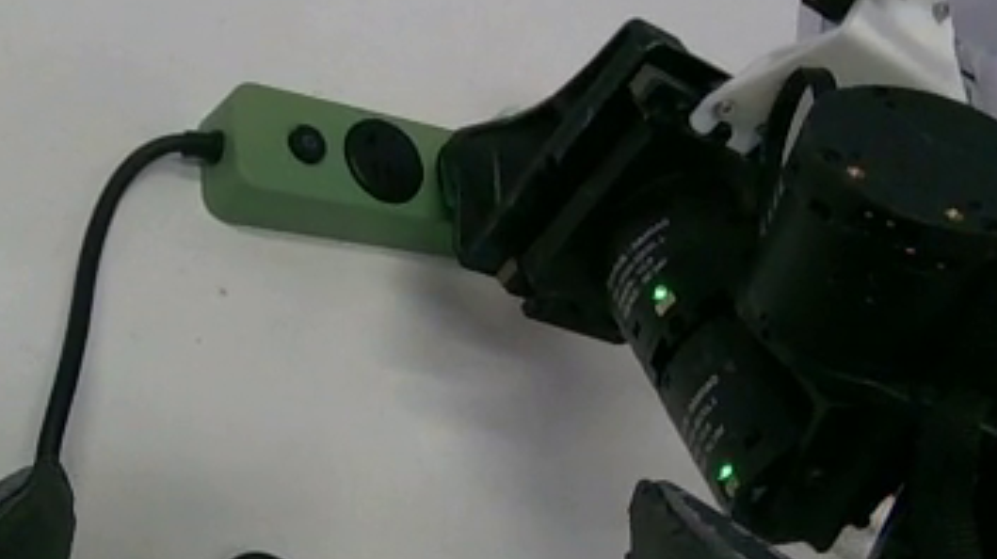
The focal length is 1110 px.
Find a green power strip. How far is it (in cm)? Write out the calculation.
Position in the image: (312, 165)
Edge pixels: (319, 234), (339, 106)
Apparent span = sqrt((339 - 319)^2 + (234 - 106)^2) = 130 px
True span: about 5.1 cm
Distance from the camera = focal length * true span / apparent span = 1110 * 5.1 / 130 = 43.5 cm
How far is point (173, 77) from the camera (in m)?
0.43
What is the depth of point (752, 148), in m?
0.35
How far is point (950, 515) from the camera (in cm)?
27.0
